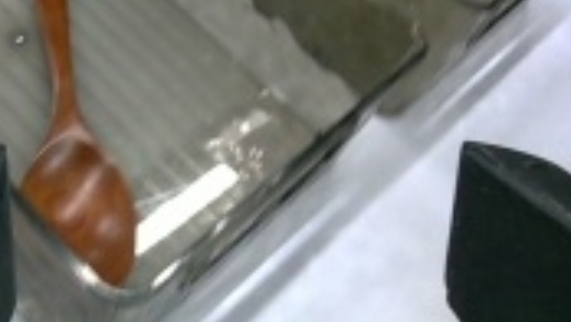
- Along the viewing direction, how far away is the surface at (67, 165), in mm?
- about 247 millimetres
- Which has the larger distance to the camera, the surface at (464, 267) or the surface at (195, 116)?
- the surface at (195, 116)
- How far does the surface at (129, 218) lie from the point of view of this shot, in mm?
- about 248 millimetres
- Please determine how far apart the surface at (195, 116) and the surface at (50, 90) are. (in mm)
- about 62 millimetres
- Where along the depth axis is the surface at (464, 225), counting from the camera, in mm?
- about 98 millimetres
- Let me know the depth of the surface at (441, 300). (in mm)
- about 299 millimetres
